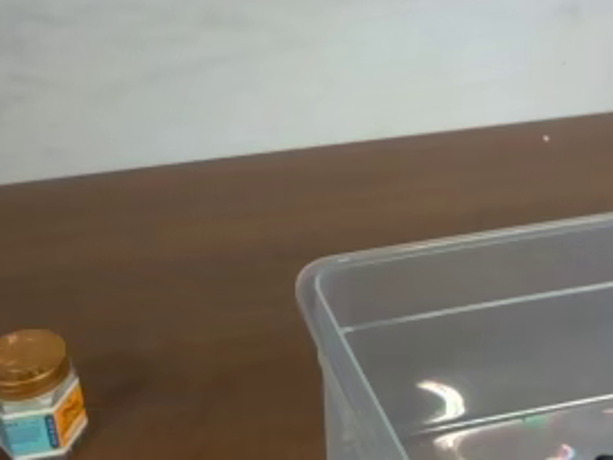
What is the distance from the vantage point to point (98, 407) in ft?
1.173

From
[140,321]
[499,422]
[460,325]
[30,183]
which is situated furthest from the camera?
[30,183]

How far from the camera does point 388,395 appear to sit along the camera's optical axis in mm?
325

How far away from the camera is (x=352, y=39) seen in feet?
2.028

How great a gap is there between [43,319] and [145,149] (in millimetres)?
225

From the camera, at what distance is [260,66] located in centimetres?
60.8

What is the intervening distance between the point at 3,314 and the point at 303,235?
20.4 centimetres

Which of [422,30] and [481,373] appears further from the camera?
[422,30]

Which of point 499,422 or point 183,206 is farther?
point 183,206

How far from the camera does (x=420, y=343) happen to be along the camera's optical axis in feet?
1.034

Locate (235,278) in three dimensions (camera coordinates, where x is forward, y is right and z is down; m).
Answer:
(0.463, -0.046, 0.031)

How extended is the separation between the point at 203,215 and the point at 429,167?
0.628 feet

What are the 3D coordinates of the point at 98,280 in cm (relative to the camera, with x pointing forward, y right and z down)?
(46.1, -13.5, 3.3)

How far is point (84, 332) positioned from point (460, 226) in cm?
26.5

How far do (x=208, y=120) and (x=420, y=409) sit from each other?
1.174ft

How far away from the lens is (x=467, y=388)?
335 millimetres

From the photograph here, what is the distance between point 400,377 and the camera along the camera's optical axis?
32.2cm

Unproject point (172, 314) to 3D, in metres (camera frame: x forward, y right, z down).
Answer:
(0.428, -0.080, 0.050)

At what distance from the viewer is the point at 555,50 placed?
67.2 centimetres

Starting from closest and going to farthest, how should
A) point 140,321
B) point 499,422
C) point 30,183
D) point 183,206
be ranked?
point 499,422 → point 140,321 → point 183,206 → point 30,183

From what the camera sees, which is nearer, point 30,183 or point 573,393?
point 573,393

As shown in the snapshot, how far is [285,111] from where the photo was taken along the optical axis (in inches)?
24.83

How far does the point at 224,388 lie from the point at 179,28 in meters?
0.323
